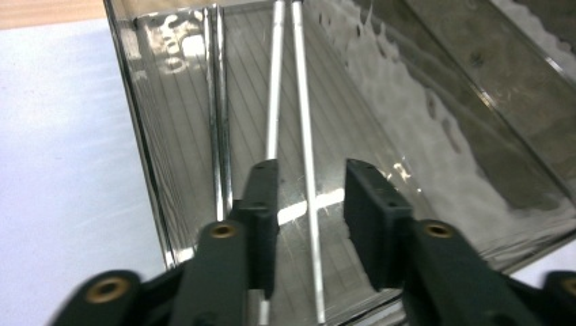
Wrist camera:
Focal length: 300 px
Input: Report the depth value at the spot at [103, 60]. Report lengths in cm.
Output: 21.4 cm
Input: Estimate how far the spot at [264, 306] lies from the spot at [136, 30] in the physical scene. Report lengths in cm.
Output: 22.2 cm
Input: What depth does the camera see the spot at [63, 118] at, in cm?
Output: 18.8 cm
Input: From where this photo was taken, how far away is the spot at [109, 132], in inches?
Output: 7.4 in
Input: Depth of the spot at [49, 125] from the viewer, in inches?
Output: 7.3 in
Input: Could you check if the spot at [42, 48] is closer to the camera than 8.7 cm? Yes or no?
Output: no
